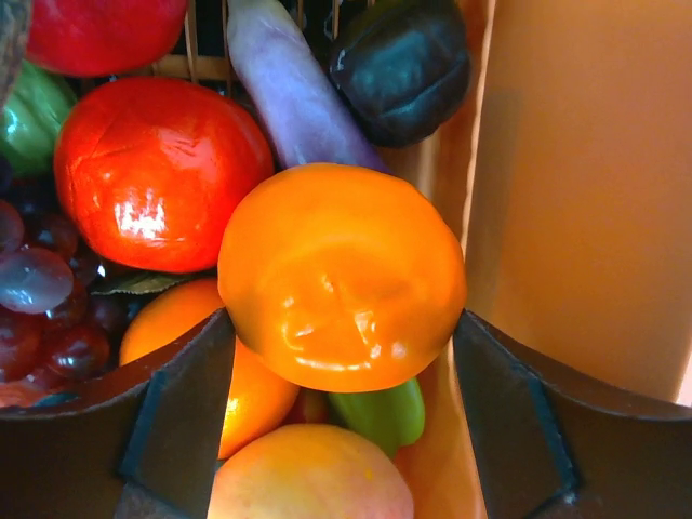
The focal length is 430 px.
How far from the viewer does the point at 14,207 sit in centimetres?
13.4

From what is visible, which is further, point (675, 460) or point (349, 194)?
point (349, 194)

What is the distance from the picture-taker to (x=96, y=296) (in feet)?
0.532

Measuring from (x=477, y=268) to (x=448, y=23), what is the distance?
0.294 ft

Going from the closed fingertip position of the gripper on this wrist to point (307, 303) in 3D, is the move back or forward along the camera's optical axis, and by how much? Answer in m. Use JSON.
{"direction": "back", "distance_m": 0.037}

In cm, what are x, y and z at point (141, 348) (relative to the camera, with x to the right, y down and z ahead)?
(-7.5, 3.0, 15.1)

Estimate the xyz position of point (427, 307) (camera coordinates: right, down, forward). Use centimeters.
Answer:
(2.1, 1.2, 11.6)

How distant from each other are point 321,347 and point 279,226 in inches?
1.36

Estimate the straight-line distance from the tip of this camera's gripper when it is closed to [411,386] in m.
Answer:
0.064

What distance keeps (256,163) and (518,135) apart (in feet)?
0.303

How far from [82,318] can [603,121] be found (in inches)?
7.13

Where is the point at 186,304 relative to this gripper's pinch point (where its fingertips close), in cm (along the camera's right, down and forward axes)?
(-6.0, -0.4, 1.1)

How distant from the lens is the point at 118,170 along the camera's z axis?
0.138m

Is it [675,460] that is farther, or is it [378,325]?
[378,325]

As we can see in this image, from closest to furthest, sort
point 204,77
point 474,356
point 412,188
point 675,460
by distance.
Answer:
point 675,460
point 474,356
point 412,188
point 204,77

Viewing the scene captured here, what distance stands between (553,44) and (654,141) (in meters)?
0.050

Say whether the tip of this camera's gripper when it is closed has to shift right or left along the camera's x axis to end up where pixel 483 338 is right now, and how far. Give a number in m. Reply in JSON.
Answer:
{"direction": "right", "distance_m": 0.037}

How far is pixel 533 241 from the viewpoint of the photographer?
0.447ft

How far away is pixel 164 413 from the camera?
0.233 feet

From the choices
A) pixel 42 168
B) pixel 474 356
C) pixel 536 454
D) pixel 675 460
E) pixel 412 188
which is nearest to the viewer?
pixel 675 460

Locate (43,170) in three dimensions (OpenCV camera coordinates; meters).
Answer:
(-0.110, -0.034, 0.151)

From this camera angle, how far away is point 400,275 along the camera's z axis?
11.3cm

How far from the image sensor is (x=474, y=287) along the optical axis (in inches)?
6.65

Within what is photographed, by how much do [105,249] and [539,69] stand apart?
15.8cm

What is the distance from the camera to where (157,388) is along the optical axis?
0.081m

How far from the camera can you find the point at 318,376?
0.116 m

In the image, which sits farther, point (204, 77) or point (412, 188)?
point (204, 77)
